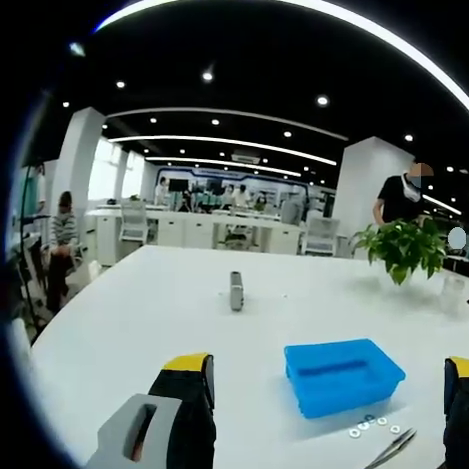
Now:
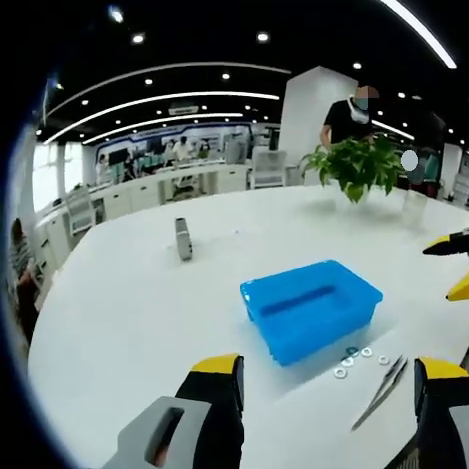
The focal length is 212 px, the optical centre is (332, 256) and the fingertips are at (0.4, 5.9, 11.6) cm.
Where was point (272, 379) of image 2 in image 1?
[296, 427]
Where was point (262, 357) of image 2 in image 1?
[291, 408]
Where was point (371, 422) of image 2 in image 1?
out of view
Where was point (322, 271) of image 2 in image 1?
[357, 347]
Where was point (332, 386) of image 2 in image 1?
[345, 442]
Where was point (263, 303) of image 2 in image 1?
[301, 365]
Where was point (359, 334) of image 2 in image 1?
[379, 405]
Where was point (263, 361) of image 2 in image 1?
[291, 411]
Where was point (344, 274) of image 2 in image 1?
[376, 353]
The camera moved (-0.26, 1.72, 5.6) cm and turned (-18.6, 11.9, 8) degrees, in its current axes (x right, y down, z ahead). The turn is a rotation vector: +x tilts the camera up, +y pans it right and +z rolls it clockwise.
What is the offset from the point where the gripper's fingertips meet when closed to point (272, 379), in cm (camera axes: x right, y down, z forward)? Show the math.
In image 1: (296, 427)
Lens distortion: too large to triangulate
Estimated depth ≈ 20.4 cm
Right of the camera ≈ -6.8 cm
Down from the camera ≈ 13.9 cm
Offset = (right, down, depth) − fingertips = (-6.8, 13.9, 20.4) − (0.4, 5.9, 11.6) = (-7.2, 8.0, 8.8) cm
Between the fingers? no
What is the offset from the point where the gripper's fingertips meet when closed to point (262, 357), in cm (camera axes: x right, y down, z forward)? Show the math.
In image 1: (291, 408)
Lens distortion: too large to triangulate
Estimated depth ≈ 23.0 cm
Right of the camera ≈ -8.6 cm
Down from the camera ≈ 12.4 cm
Offset = (right, down, depth) − fingertips = (-8.6, 12.4, 23.0) − (0.4, 5.9, 11.6) = (-9.0, 6.5, 11.4) cm
Between the fingers? no
